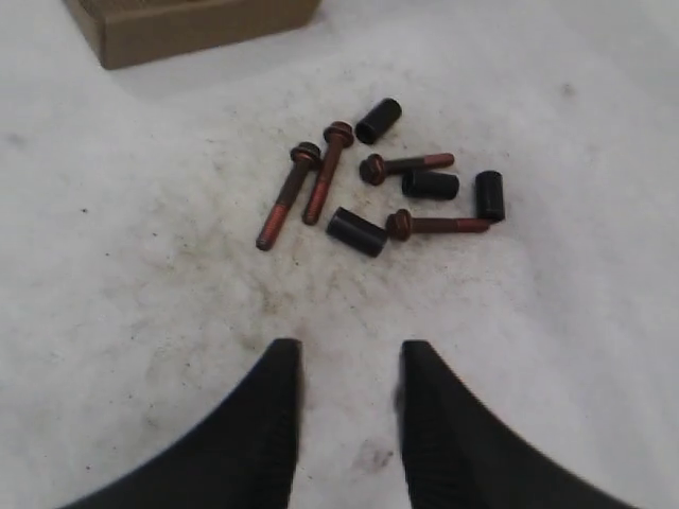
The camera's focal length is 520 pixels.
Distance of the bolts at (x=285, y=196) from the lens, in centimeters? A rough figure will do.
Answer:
30 cm.
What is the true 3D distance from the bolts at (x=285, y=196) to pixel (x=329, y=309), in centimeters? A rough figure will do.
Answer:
7 cm.
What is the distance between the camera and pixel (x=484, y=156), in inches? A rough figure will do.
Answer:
15 in.
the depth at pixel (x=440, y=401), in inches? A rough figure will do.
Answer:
3 in.
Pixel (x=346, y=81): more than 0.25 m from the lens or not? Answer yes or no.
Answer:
Yes.
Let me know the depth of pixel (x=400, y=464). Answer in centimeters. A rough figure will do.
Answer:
26 cm.
